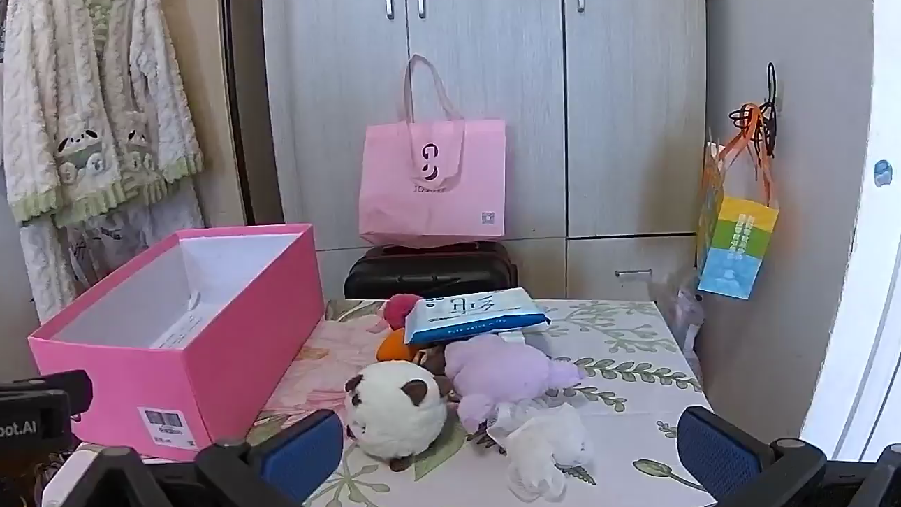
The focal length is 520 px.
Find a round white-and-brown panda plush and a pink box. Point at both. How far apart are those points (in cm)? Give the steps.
Round white-and-brown panda plush: pixel (393, 404), depth ≈ 35.0 cm
Pink box: pixel (203, 382), depth ≈ 33.3 cm
Gap in the image plane ≈ 14.5 cm
Depth gap = 35.0 - 33.3 = 1.7 cm
Distance = √(gap in the image plane² + depth gap²) = √(14.5² + 1.7²) = 14.6 cm
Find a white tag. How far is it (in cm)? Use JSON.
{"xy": [168, 429], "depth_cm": 33.8}
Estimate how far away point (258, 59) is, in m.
1.26
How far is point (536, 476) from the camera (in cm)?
33.5
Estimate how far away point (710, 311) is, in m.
1.22
